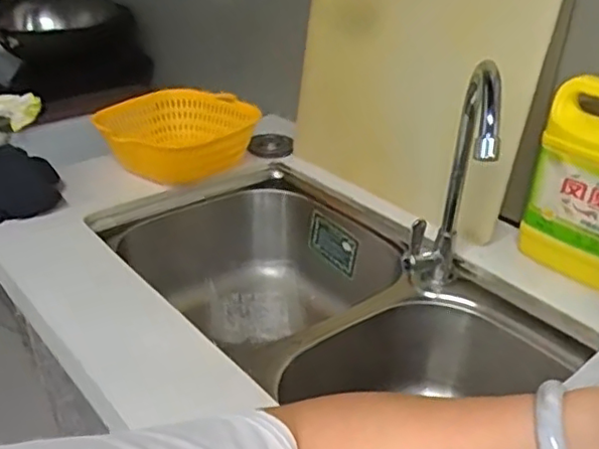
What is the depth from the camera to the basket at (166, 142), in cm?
123.4
